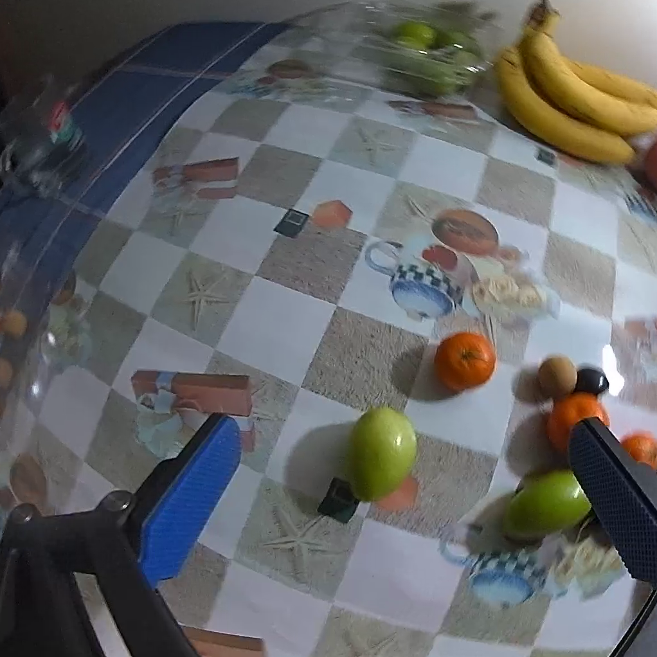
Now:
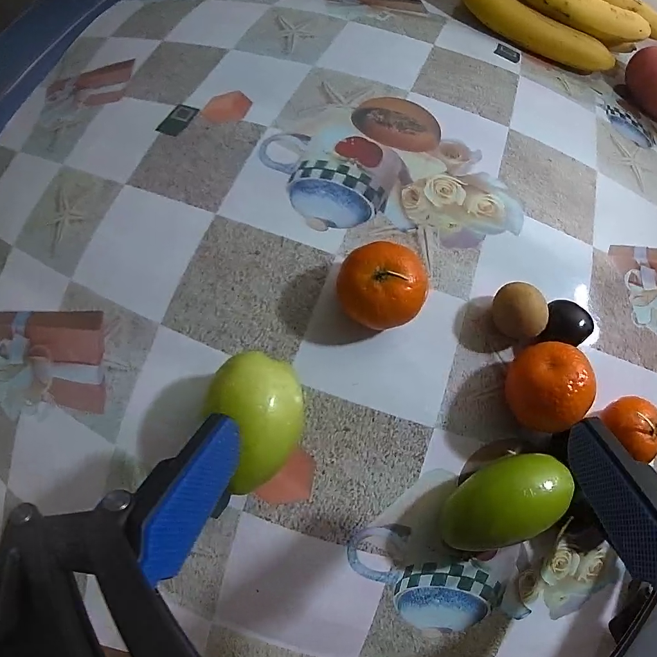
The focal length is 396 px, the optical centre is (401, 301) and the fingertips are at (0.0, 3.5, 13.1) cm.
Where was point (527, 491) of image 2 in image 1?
[562, 495]
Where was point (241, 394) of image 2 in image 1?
[379, 435]
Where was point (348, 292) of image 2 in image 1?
[443, 366]
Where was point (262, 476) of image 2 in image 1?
[387, 491]
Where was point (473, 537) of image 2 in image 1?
[526, 527]
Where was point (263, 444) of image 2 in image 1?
[393, 468]
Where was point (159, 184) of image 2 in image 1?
[285, 278]
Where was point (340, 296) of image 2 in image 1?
[437, 368]
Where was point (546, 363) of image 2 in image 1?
[575, 410]
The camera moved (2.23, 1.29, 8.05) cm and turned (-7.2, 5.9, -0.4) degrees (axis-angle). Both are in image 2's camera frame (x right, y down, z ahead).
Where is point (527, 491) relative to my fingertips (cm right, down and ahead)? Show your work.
Match in image 1: (562, 495)
Lens distortion: too large to triangulate
Estimated depth: about 13.1 cm
Right of the camera: about 4.8 cm
Down from the camera: about 7.1 cm
From the fingertips = (right, down, depth) - fingertips = (4.8, 7.1, 13.1) - (0.0, 3.5, 13.1) = (4.8, 3.6, 0.0) cm
Is that point where the fingertips would close? no
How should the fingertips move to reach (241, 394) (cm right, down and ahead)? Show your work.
Match in image 1: (379, 435)
Lens distortion: too large to triangulate
Estimated depth: about 12.4 cm
Right of the camera: about -5.4 cm
Down from the camera: about 3.2 cm
From the fingertips = (right, down, depth) - fingertips = (-5.4, 3.2, 12.4) - (0.0, 3.5, 13.1) = (-5.4, -0.3, -0.7) cm
Is that point where the fingertips would close? no
